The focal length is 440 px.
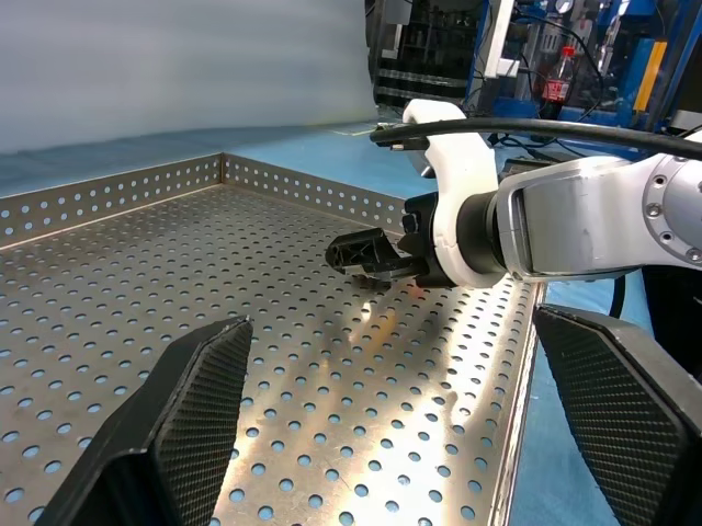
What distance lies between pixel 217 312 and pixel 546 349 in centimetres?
23.2

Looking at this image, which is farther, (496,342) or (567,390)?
(496,342)

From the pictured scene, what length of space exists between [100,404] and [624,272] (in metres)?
0.256

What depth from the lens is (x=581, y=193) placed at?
188 millimetres

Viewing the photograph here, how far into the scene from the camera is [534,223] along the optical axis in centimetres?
20.6

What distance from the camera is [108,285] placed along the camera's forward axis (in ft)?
0.988

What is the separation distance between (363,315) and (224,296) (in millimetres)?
100

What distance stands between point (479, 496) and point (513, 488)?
0.056 ft

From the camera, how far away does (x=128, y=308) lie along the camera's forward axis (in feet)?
0.923

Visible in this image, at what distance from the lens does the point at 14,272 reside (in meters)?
0.300

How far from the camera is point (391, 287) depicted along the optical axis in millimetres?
343

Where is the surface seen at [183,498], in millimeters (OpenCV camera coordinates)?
(-26, 36, 66)

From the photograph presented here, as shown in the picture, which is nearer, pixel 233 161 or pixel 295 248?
pixel 295 248

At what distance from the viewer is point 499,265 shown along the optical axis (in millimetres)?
234

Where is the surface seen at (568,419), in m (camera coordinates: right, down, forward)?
(0.045, 0.032, 0.089)

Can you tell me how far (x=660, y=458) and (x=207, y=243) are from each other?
14.22 inches

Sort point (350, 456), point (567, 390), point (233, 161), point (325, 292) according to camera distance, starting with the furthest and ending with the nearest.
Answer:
1. point (233, 161)
2. point (325, 292)
3. point (350, 456)
4. point (567, 390)

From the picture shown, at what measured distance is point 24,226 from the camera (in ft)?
1.106

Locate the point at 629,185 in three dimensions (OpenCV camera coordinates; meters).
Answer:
(0.118, -0.035, 0.183)

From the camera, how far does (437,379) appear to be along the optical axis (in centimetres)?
25.5

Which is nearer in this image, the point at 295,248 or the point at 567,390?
the point at 567,390

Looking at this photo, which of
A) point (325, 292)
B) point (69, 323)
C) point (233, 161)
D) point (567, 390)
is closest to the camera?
point (567, 390)

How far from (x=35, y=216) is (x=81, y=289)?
0.102m
